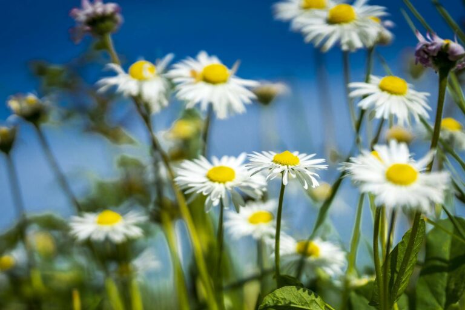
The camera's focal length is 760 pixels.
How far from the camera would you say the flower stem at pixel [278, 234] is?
That's 21.5 cm.

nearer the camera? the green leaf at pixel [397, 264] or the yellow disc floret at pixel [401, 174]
The yellow disc floret is in front.

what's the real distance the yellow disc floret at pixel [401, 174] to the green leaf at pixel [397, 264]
About 4.0 cm.

